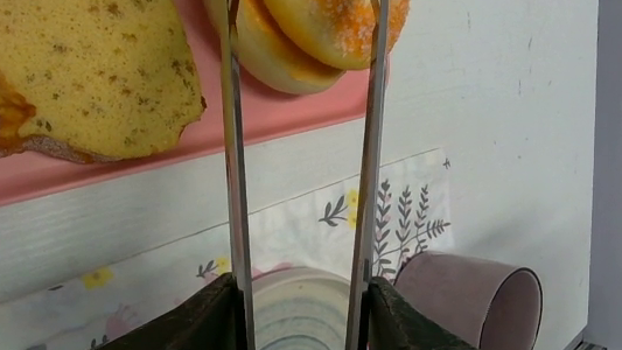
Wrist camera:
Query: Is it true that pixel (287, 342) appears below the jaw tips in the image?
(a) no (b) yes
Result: (b)
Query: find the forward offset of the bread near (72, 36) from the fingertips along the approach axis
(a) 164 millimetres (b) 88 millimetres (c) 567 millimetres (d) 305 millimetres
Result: (b)
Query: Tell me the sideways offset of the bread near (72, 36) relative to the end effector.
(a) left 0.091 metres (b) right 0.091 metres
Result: (a)
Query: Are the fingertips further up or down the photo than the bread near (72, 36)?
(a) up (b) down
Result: (b)
